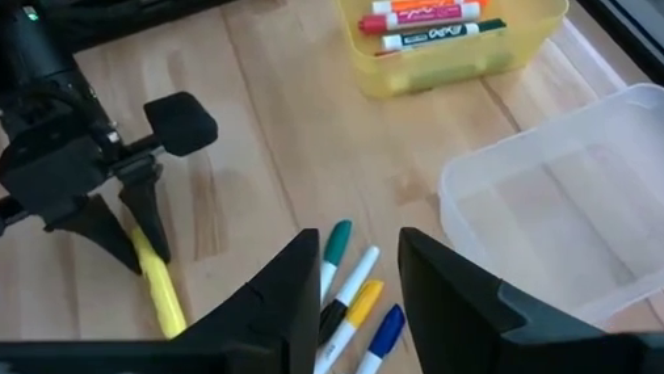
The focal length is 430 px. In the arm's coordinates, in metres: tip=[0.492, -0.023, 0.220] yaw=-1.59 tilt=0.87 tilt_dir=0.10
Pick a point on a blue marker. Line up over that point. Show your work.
Blue marker: pixel (389, 332)
Spot straight below the gripper: (384, 353)
Error right in the image: about 0.004 m
Error up in the image: about 0.014 m
Image right, in the arm's axes = (cos(yaw), sin(yaw)) = (cos(-1.59), sin(-1.59)) = (-0.019, -1.000)
Image up, in the arm's axes = (-sin(yaw), cos(yaw)) = (1.000, -0.019)
Move = error right * image right + error up * image up = 0.004 * (-0.019, -1.000) + 0.014 * (1.000, -0.019) = (0.014, -0.004) m
New position = tip + move = (0.492, -0.023) + (0.014, -0.004) = (0.506, -0.027) m
Distance to move = sqrt(0.014^2 + (-0.004)^2) = 0.015 m
Lined up to begin with (within 0.02 m)? 0.015 < 0.02, so yes
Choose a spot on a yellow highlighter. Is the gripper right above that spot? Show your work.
Yellow highlighter: pixel (164, 297)
Spot straight below the gripper: (384, 353)
Error right in the image: about -0.163 m
Error up in the image: about 0.040 m
Image right, in the arm's axes = (cos(yaw), sin(yaw)) = (cos(-1.59), sin(-1.59)) = (-0.019, -1.000)
Image up, in the arm's axes = (-sin(yaw), cos(yaw)) = (1.000, -0.019)
Move = error right * image right + error up * image up = -0.163 * (-0.019, -1.000) + 0.040 * (1.000, -0.019) = (0.043, 0.162) m
New position = tip + move = (0.492, -0.023) + (0.043, 0.162) = (0.535, 0.139) m
Distance to move = sqrt(0.043^2 + 0.162^2) = 0.168 m
Lined up (within 0.02 m)? 0.168 >= 0.02, so no
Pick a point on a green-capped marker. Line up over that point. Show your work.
Green-capped marker: pixel (339, 238)
Spot straight below the gripper: (384, 353)
Error right in the image: about -0.031 m
Error up in the image: about 0.085 m
Image right, in the arm's axes = (cos(yaw), sin(yaw)) = (cos(-1.59), sin(-1.59)) = (-0.019, -1.000)
Image up, in the arm's axes = (-sin(yaw), cos(yaw)) = (1.000, -0.019)
Move = error right * image right + error up * image up = -0.031 * (-0.019, -1.000) + 0.085 * (1.000, -0.019) = (0.086, 0.029) m
New position = tip + move = (0.492, -0.023) + (0.086, 0.029) = (0.578, 0.006) m
Distance to move = sqrt(0.086^2 + 0.029^2) = 0.091 m
Lined up to begin with (within 0.02 m)? 0.091 >= 0.02, so no
